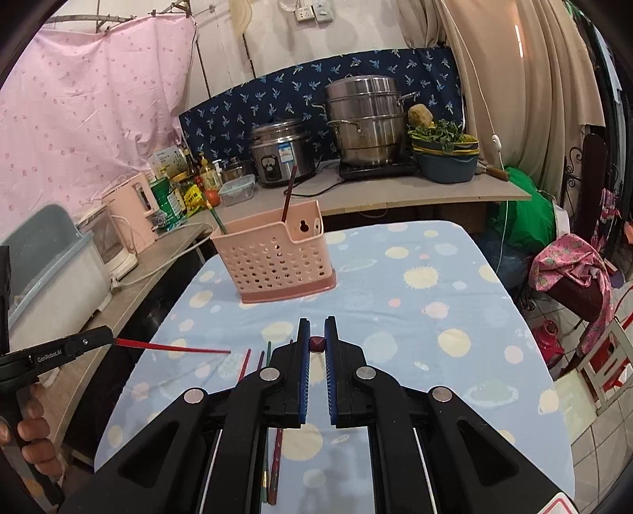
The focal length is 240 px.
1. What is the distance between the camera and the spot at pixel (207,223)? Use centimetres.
79.8cm from the camera.
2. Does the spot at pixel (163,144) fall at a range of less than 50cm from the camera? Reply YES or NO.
NO
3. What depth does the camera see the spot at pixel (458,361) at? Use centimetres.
I'd say 25.3cm.
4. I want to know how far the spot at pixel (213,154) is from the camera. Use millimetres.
Looks like 1174mm.
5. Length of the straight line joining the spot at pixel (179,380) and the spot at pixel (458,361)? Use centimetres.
It comes to 41.3cm.
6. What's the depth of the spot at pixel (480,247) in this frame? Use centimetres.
The depth is 82.7cm.
